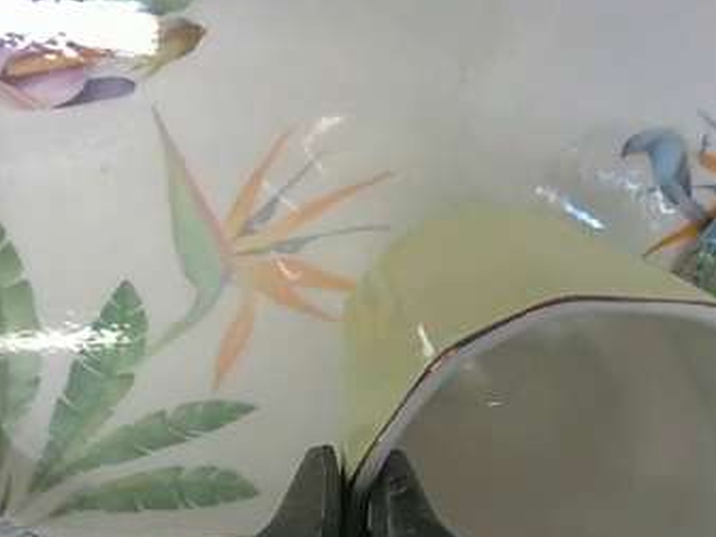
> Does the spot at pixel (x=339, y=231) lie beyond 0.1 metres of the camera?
yes
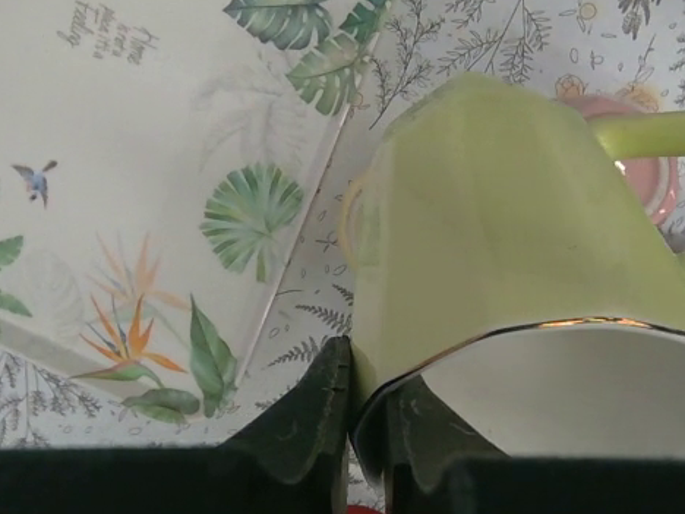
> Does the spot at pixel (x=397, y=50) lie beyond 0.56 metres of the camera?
no
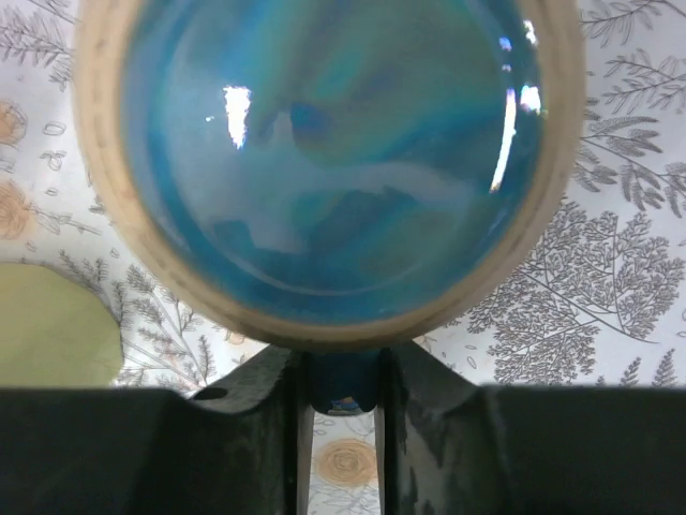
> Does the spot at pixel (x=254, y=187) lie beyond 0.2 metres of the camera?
no
